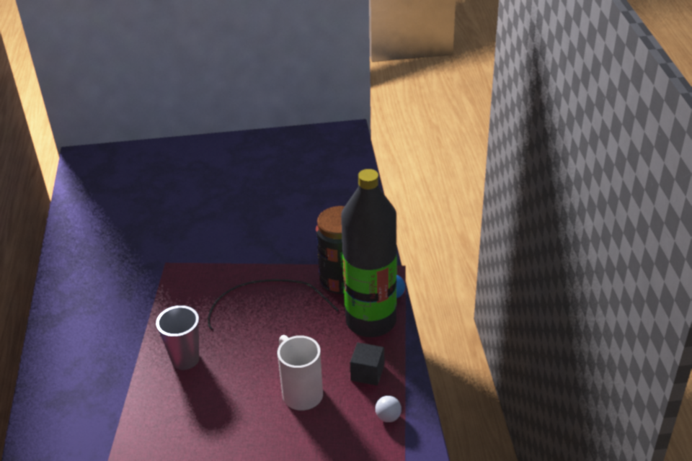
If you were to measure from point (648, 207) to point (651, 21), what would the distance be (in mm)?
2796

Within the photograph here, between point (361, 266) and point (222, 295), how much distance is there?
0.313 m

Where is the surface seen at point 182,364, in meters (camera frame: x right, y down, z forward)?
(-0.268, 0.220, 1.563)

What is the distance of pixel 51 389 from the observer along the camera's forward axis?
1.550m

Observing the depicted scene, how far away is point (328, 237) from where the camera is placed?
1.616 m

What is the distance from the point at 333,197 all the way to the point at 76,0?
2.081 feet

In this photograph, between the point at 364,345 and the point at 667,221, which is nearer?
the point at 667,221

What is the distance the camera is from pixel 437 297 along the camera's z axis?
2.677 m

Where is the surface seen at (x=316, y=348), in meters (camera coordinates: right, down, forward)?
(-0.045, 0.183, 1.475)

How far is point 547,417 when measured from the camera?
76.59 inches

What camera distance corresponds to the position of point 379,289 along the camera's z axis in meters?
1.547

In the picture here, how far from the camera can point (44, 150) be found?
3289 mm

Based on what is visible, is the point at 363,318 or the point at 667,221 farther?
the point at 363,318

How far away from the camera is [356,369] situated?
1.520 meters

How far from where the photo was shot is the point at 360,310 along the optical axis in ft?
5.184

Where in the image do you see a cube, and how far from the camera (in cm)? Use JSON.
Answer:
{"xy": [367, 364], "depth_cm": 151.0}

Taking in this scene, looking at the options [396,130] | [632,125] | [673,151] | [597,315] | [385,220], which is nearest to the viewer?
[673,151]

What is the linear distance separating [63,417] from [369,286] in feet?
1.726
